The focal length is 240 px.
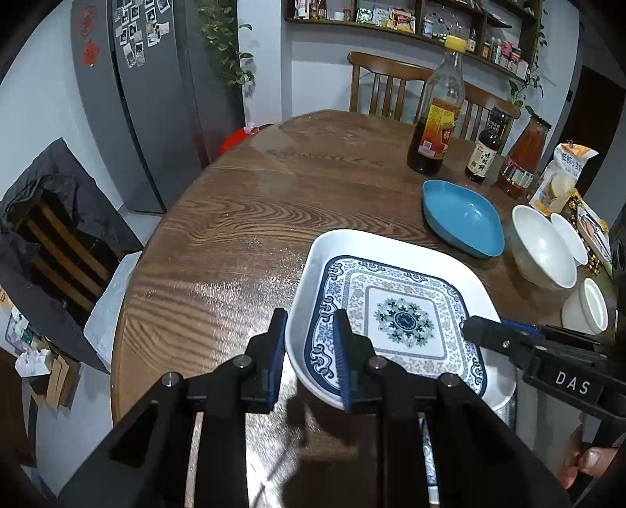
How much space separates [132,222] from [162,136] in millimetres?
742

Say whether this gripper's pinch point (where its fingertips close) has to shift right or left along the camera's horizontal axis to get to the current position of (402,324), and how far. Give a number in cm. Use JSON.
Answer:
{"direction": "right", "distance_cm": 5.9}

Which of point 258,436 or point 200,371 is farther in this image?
point 200,371

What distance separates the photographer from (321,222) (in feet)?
0.911

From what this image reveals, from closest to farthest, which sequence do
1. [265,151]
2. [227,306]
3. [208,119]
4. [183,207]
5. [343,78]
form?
[227,306] → [183,207] → [265,151] → [208,119] → [343,78]

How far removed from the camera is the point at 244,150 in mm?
383

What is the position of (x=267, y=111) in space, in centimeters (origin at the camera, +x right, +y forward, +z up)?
(-26.0, 114.7, 80.4)

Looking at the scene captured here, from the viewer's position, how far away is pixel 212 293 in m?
0.216

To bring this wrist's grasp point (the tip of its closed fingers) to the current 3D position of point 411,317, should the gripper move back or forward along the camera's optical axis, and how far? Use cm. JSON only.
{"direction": "forward", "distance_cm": 2.1}

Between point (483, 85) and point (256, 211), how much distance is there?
1443 mm

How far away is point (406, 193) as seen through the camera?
0.322 m

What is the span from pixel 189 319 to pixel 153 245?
0.120 metres

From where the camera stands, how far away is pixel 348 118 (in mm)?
492

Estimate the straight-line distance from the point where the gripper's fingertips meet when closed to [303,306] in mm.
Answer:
10

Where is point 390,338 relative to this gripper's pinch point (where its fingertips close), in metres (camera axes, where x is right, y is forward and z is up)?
(0.048, 0.008, -0.017)

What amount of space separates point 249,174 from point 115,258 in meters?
0.639

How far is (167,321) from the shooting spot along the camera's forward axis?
19.3cm

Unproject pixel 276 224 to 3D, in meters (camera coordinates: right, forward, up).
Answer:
(-0.044, 0.274, 0.036)

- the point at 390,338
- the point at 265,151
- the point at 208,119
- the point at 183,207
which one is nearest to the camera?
the point at 390,338

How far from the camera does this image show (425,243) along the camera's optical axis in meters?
0.265

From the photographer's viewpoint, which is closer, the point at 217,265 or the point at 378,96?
the point at 217,265

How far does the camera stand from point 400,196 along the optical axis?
316 millimetres

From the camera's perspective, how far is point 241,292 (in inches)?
8.61

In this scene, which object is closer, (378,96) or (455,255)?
(455,255)

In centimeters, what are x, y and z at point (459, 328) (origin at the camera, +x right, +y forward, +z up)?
(10.8, 14.8, -5.4)

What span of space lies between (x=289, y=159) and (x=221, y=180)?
113 millimetres

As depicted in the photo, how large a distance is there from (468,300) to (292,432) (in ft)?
0.576
